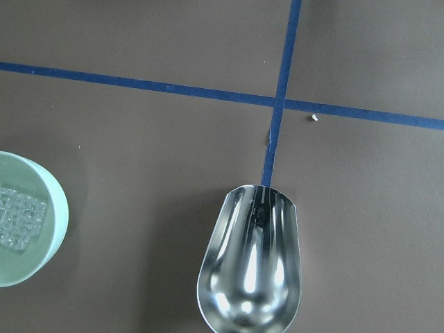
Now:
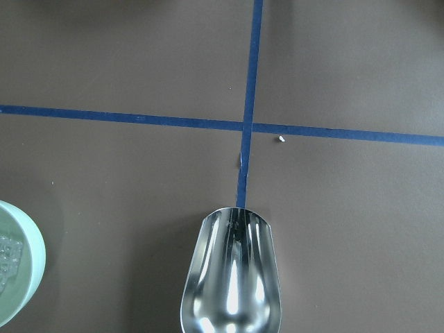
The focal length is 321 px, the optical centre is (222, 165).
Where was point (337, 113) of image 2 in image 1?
[377, 94]
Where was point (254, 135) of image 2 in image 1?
[285, 112]
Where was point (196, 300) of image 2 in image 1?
[214, 275]
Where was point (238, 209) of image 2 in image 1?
[263, 187]
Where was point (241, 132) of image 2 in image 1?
[272, 108]
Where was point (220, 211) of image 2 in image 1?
[244, 187]
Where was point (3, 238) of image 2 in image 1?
[28, 197]
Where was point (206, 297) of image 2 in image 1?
[224, 273]
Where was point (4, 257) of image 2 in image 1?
[28, 216]
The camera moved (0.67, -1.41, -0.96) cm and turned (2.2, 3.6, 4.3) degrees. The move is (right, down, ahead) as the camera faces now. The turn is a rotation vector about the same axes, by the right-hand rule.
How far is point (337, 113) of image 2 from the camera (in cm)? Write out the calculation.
In image 1: (377, 94)
Lens distortion: small
Corrected for the turn = (377, 94) rotated by (-2.2, -3.6, -4.3) degrees = (347, 98)
Disparity in y = 98 − 113 = -15 px
Pixels from centre = 98 − 165 = -67 px
Depth = (focal length × move down − pixels from centre × move ahead) ÷ disparity = (321 × (-1.41) − (-67) × (-0.96)) ÷ (-15) = (-452.61 − 64.32) ÷ (-15) = -516.93 ÷ (-15) = 34.5 cm
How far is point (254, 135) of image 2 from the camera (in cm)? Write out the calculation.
In image 1: (285, 112)
Lens distortion: small
Corrected for the turn = (285, 112) rotated by (-2.2, -3.6, -4.3) degrees = (260, 121)
Disparity in y = 121 − 135 = -14 px
Pixels from centre = 121 − 165 = -44 px
Depth = (focal length × move down − pixels from centre × move ahead) ÷ disparity = (321 × (-1.41) − (-44) × (-0.96)) ÷ (-14) = (-452.61 − 42.24) ÷ (-14) = -494.85 ÷ (-14) = 35.3 cm
